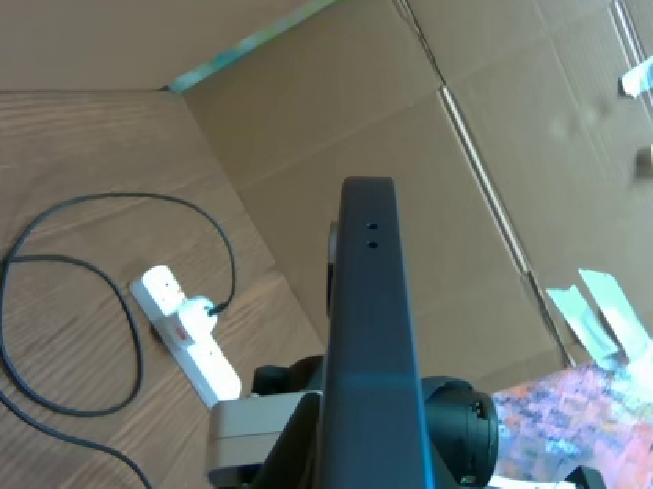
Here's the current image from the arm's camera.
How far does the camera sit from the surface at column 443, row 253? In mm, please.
949
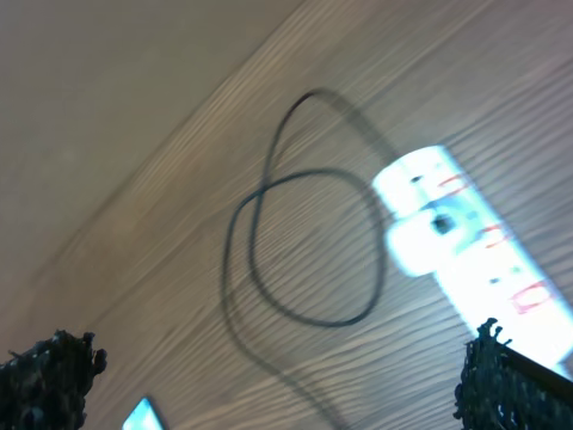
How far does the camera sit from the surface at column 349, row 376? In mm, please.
401
